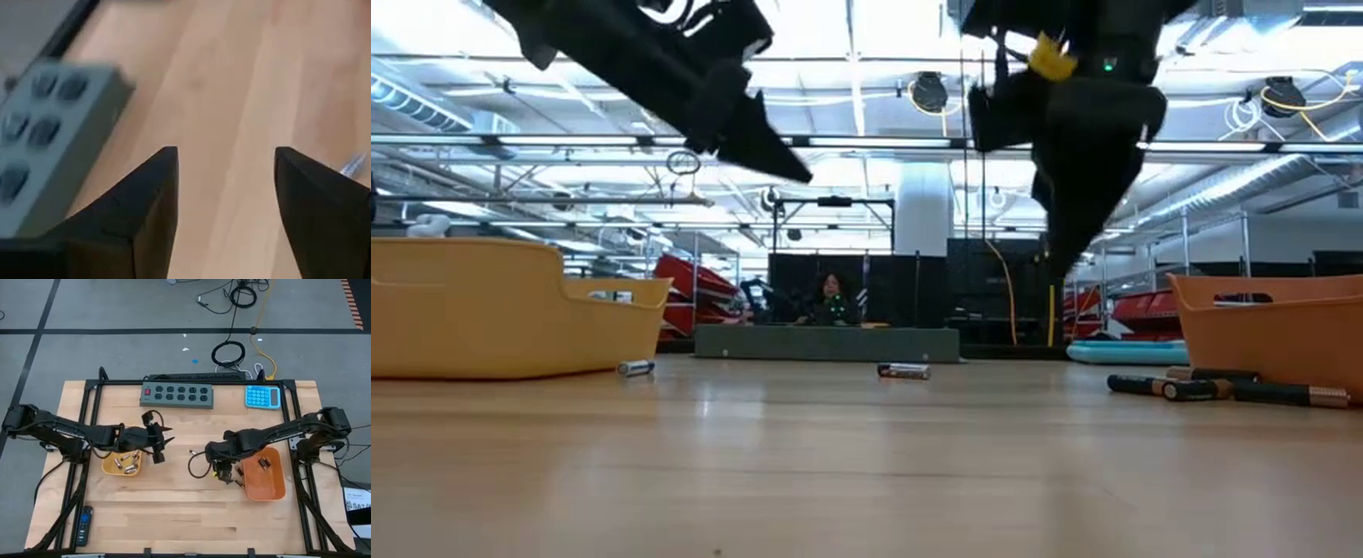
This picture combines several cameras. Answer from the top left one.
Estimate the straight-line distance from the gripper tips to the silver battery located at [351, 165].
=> Looks like 18.0cm.
